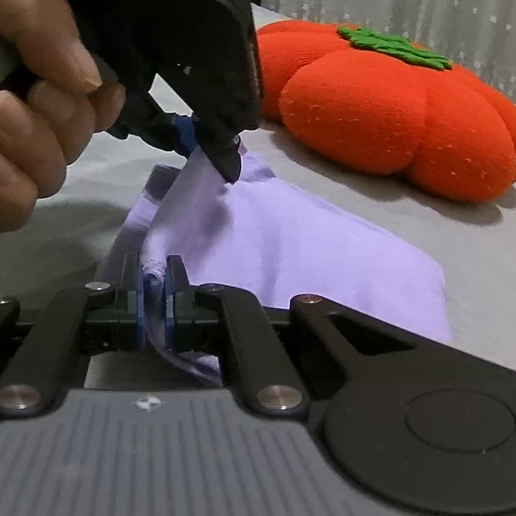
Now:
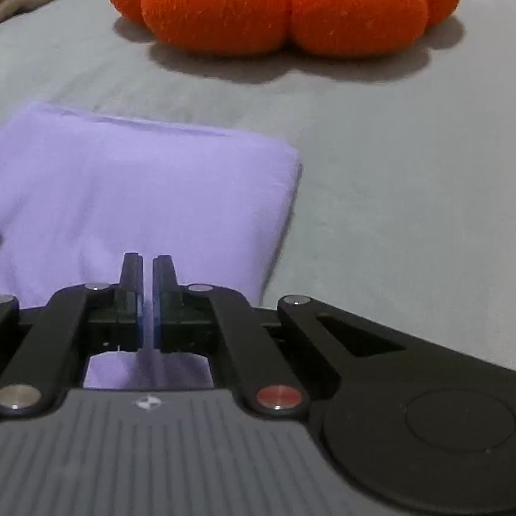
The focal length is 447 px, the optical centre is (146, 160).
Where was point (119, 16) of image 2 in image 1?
hidden
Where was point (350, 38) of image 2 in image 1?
[464, 181]
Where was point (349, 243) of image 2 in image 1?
[487, 351]
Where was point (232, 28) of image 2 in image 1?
[372, 144]
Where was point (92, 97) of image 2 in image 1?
hidden
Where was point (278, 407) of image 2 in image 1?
on the gripper
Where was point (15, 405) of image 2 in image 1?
on the gripper
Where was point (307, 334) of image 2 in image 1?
on the gripper
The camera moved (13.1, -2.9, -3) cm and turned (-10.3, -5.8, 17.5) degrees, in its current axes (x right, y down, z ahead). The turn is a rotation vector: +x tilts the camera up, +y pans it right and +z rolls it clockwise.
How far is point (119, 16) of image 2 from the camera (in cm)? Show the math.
Same point in image 1: hidden, so can't triangulate
Estimated depth ≈ 50.9 cm
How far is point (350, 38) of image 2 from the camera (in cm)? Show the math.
Same point in image 1: (464, 181)
Lens distortion: too large to triangulate
Estimated depth ≈ 30.1 cm
